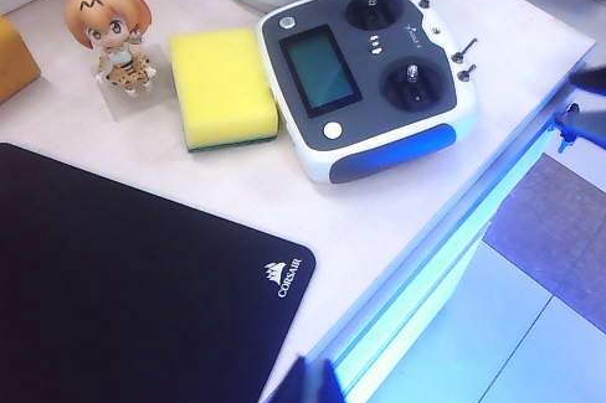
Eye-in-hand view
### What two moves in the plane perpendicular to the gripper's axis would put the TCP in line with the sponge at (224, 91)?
Left 10.7 cm; down 9.9 cm.

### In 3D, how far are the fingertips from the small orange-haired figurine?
38.1 cm.

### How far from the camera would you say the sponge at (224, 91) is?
44.3 cm.

